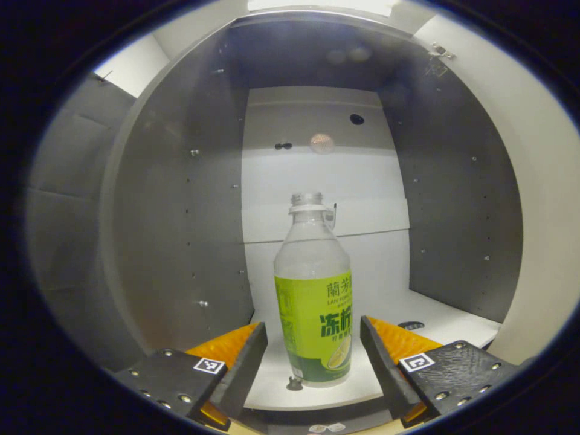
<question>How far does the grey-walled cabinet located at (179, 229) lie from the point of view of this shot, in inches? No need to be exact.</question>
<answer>About 6 in.</answer>
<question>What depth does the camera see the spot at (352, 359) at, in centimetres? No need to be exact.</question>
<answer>The camera is 18 cm from the spot at (352, 359).</answer>
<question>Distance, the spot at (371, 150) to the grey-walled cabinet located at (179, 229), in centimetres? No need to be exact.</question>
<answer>About 44 cm, straight-line.</answer>
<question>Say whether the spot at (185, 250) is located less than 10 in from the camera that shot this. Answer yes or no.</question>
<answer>yes</answer>
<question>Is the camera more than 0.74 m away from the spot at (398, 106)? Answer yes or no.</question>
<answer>no</answer>
